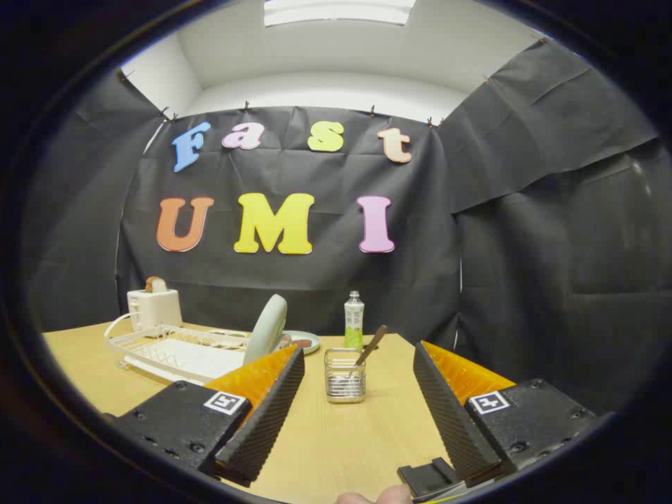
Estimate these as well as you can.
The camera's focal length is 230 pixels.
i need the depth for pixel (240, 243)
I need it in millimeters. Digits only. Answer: 968
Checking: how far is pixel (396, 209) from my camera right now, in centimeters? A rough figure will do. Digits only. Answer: 105
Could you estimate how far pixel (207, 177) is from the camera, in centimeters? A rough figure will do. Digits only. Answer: 97
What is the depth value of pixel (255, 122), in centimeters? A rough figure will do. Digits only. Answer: 105
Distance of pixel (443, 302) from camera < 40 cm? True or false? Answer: false
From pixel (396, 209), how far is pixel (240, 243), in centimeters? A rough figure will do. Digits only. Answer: 76
